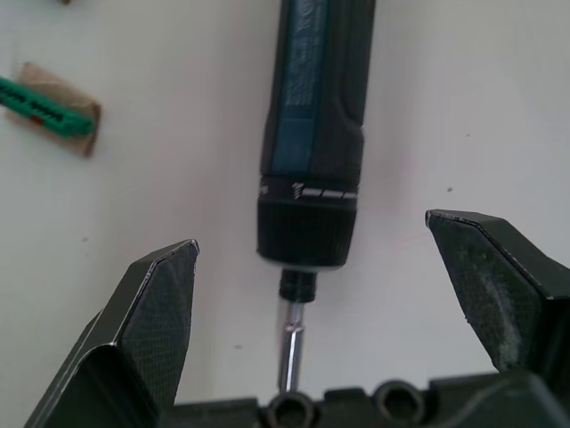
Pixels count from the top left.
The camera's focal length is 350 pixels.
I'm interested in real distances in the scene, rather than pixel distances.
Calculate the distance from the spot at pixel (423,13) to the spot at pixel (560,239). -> 0.108 metres.
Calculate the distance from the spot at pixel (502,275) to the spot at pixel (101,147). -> 0.164 metres.
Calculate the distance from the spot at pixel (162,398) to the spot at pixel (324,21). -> 0.119 metres.
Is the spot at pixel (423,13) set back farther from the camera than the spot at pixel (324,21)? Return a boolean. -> True
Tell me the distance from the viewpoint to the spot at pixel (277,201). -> 0.124 metres.
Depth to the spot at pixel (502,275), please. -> 0.070 metres.
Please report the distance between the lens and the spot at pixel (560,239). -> 0.137 metres.
